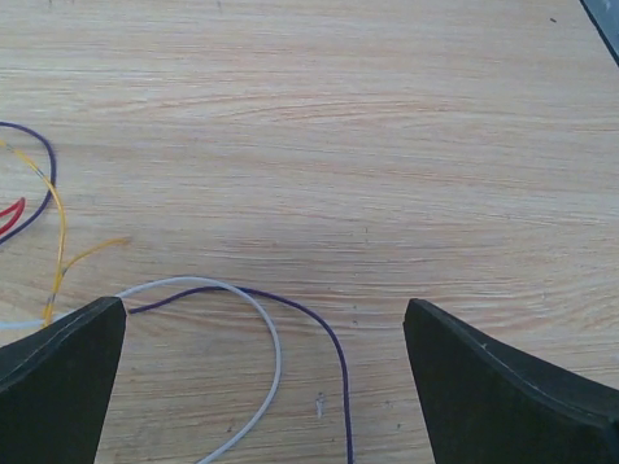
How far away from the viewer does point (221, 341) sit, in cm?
About 20.8 cm.

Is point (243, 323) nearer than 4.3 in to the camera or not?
Nope.

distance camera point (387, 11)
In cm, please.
About 34.8 cm.

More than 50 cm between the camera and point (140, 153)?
Nope.

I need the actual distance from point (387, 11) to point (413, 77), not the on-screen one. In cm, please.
About 6.3 cm.

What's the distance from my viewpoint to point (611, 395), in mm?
About 82 mm.

